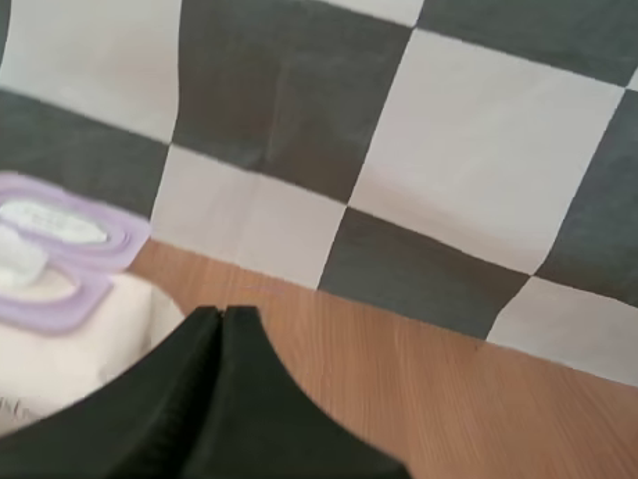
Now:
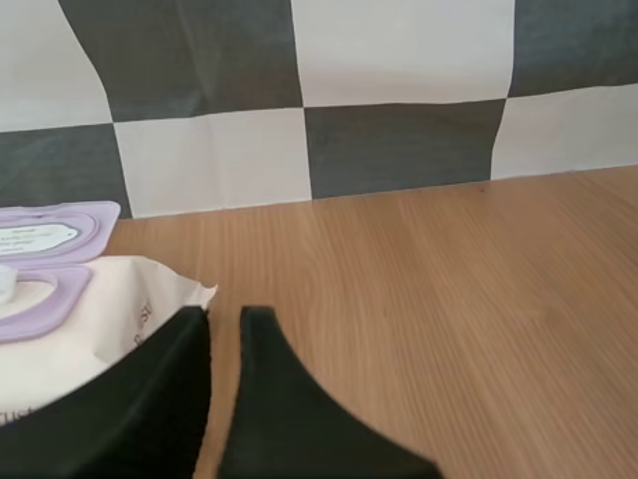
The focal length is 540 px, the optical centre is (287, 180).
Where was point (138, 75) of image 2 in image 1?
[214, 114]
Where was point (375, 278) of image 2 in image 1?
[354, 395]
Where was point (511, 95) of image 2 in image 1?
[537, 274]
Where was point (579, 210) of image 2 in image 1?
[559, 407]
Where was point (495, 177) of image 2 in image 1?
[491, 340]
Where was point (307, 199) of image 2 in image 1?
[312, 287]
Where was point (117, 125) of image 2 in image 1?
[172, 148]
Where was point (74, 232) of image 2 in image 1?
[103, 236]
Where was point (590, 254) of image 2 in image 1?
[559, 457]
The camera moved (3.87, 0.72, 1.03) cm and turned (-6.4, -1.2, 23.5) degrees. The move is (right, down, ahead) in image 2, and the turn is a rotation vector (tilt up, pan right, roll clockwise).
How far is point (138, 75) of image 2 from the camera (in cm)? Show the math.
Same point in image 1: (214, 114)
Lens distortion: small
Corrected for the turn = (214, 114) rotated by (6.4, 1.2, -23.5) degrees = (191, 87)
Parallax in x = 191 − 138 = 53 px
Pixels from centre = 191 − 287 = -96 px
Depth = (focal length × move right − pixels from centre × move ahead) ÷ parallax = (540 × 3.87 − (-96) × 1.03) ÷ 53 = (2089.8 − (-98.88)) ÷ 53 = 2188.68 ÷ 53 = 41.3 cm
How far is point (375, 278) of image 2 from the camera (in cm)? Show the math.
Same point in image 1: (354, 395)
Lens distortion: small
Corrected for the turn = (354, 395) rotated by (6.4, 1.2, -23.5) degrees = (429, 285)
Parallax in x = 429 − 375 = 54 px
Pixels from centre = 429 − 287 = 142 px
Depth = (focal length × move right − pixels from centre × move ahead) ÷ parallax = (540 × 3.87 − 142 × 1.03) ÷ 54 = (2089.8 − 146.26) ÷ 54 = 1943.54 ÷ 54 = 36.0 cm
